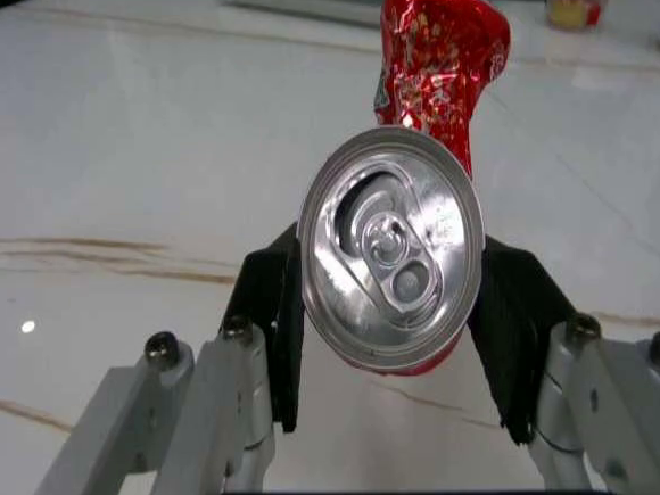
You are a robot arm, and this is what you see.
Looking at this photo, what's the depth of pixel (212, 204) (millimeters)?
275
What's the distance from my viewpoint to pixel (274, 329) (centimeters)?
9
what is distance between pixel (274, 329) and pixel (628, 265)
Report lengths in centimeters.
24
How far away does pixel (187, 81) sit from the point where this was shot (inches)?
16
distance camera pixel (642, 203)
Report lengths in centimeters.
25
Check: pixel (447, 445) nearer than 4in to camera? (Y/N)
N
